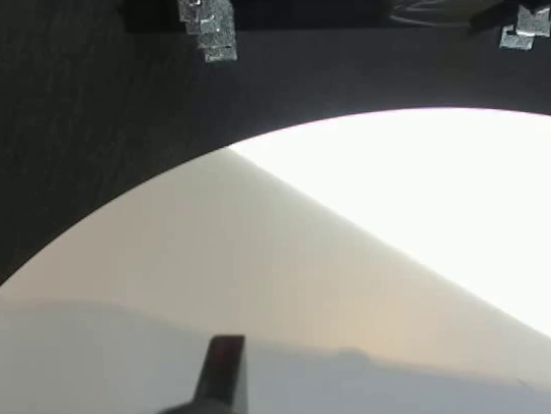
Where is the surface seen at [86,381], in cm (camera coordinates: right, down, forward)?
(-14.9, 13.8, 58.7)

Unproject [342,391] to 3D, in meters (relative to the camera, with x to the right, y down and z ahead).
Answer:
(0.054, 0.147, 0.586)

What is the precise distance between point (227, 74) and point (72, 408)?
2.481 ft

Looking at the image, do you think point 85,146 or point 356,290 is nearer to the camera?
point 356,290

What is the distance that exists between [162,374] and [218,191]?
0.152 metres

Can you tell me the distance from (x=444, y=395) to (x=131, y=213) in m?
0.284

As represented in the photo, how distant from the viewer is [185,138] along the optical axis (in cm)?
125.7

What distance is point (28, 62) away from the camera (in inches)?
49.22

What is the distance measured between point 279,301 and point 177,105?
732mm

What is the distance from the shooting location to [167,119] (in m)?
1.255

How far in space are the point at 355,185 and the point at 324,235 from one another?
45mm

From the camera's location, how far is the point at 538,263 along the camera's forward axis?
0.570 meters

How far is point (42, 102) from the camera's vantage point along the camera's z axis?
1.258 meters

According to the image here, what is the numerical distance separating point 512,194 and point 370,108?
69.9 cm

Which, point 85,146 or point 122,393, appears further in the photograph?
point 85,146

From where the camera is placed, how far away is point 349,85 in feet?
4.068

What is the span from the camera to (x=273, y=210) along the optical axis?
568mm

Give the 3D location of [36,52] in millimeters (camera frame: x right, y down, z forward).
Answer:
(-385, -247, 1248)

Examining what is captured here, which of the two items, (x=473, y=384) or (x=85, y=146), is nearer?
(x=473, y=384)

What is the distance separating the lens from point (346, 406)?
0.588m

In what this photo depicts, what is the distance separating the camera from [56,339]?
58.3 centimetres
